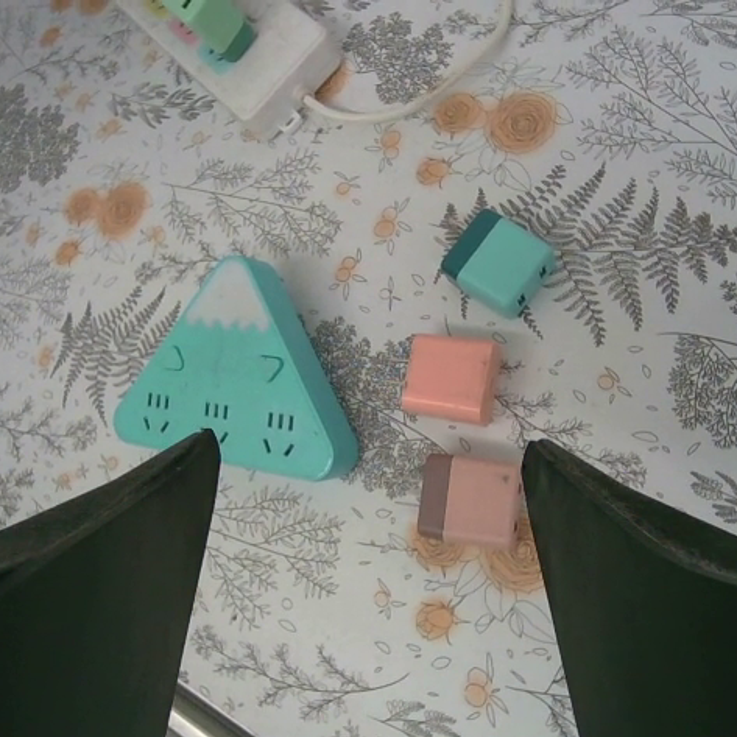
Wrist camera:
If the image is split into two equal columns numbered 0 and 1 from the right, which holds the teal plug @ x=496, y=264, column 0 or column 1?
Answer: Column 0
Is the pixel column number of the teal plug higher than that of the image's centre column?
Answer: Yes
Reading the image from its left edge, does the long white power strip come later than the pink square block @ x=452, y=374?
Answer: No
Would pushing the pink square block @ x=452, y=374 away from the long white power strip send it rightward in this image?
Answer: Yes
If the items were numbered upward starting from the bottom of the picture, which of the long white power strip or the teal plug gets the smaller number?
Answer: The teal plug
